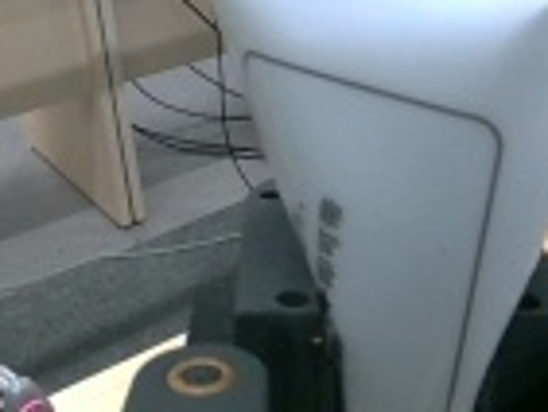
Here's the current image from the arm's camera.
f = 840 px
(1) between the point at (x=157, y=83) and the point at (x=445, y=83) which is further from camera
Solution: The point at (x=157, y=83)
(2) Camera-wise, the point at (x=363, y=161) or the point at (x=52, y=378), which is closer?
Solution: The point at (x=363, y=161)
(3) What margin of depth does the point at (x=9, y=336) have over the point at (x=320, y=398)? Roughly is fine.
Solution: 59 inches
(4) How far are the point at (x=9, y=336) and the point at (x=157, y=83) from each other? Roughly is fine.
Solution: 37 inches
